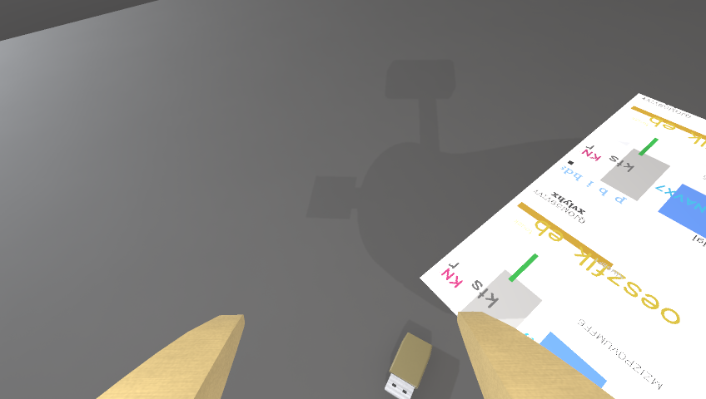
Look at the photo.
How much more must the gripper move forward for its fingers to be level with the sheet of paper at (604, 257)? 9.3 centimeters.
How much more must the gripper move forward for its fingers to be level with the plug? 4.2 centimeters.
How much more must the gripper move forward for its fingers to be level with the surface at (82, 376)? 5.6 centimeters.
